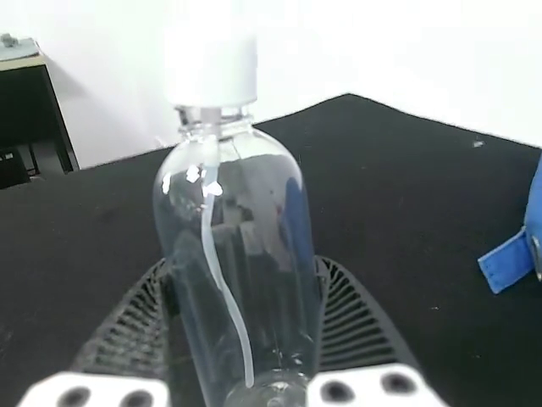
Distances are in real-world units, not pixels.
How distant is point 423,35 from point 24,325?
1.351ft

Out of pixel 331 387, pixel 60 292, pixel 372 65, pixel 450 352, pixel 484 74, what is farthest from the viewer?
pixel 372 65

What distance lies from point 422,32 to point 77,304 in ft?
1.282

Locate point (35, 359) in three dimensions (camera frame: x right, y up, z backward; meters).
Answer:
(-0.094, -0.066, -0.158)

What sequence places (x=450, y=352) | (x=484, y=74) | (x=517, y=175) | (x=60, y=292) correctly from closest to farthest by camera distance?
(x=450, y=352), (x=60, y=292), (x=517, y=175), (x=484, y=74)

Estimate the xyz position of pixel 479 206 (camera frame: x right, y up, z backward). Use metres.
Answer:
(0.128, -0.004, -0.230)

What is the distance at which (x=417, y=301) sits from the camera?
0.170 m

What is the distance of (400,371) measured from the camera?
7.9cm

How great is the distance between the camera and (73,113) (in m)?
1.117

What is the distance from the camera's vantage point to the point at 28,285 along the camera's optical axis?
0.644ft

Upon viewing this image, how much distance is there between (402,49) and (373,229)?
0.279 metres

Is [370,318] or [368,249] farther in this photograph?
[368,249]

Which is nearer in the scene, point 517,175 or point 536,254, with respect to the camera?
point 536,254

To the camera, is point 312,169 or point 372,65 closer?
point 312,169

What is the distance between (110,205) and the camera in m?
0.252

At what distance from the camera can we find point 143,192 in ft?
0.872

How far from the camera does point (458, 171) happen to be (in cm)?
26.2

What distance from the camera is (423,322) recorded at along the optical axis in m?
0.160

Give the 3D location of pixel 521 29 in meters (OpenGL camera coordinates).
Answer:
(0.214, 0.143, -0.321)

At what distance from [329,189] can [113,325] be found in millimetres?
182

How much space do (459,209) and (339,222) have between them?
0.073 m

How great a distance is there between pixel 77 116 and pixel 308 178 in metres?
1.054

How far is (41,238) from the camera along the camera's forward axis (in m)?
0.229
